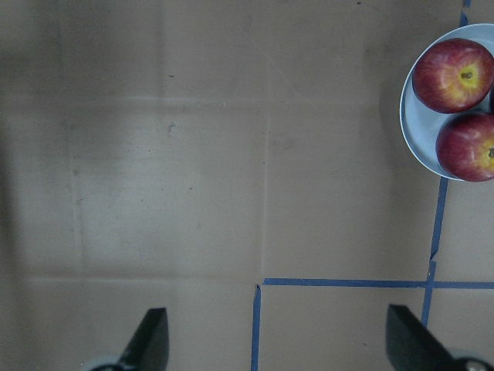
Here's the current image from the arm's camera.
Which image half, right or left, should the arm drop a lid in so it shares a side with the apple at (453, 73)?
right
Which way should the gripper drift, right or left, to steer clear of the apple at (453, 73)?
left
